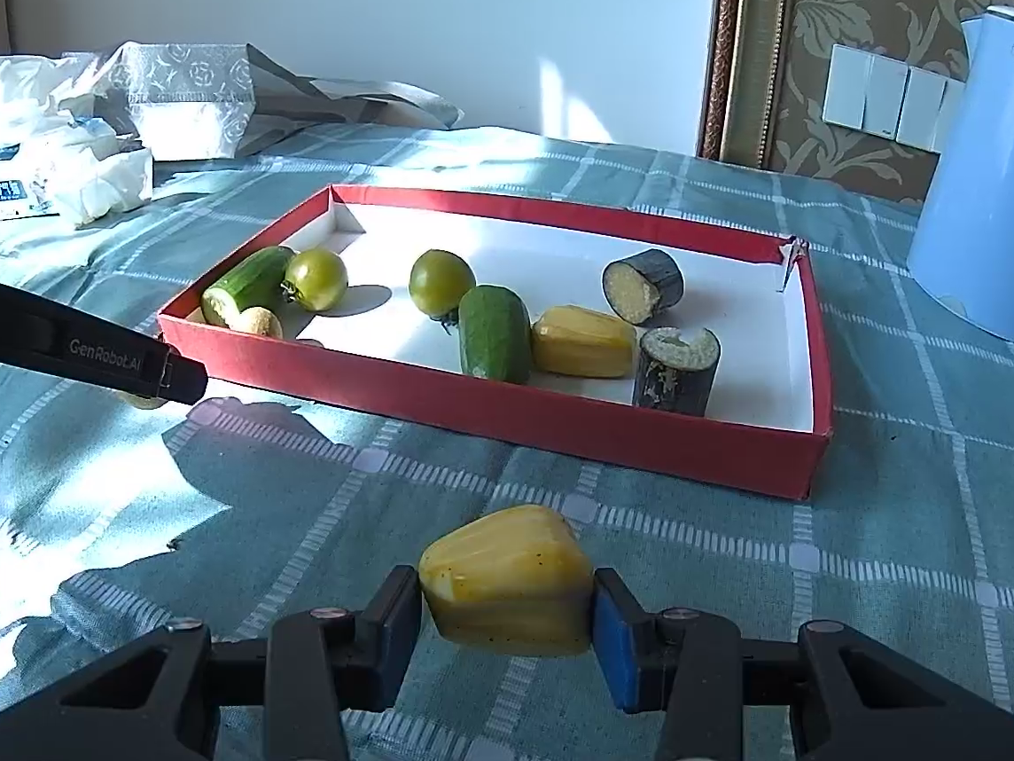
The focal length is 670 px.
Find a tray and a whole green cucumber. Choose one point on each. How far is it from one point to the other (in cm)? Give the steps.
Tray: at (783, 387), depth ≈ 31.0 cm
Whole green cucumber: at (492, 314), depth ≈ 29.3 cm
Offset across the image ≈ 14.7 cm
Depth offset = 31.0 − 29.3 = 1.7 cm
Total distance = √(offset across the image² + depth offset²) = √(14.7² + 1.7²) = 14.8 cm
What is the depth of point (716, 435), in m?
0.242
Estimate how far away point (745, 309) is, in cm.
36.3
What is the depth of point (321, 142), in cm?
61.7
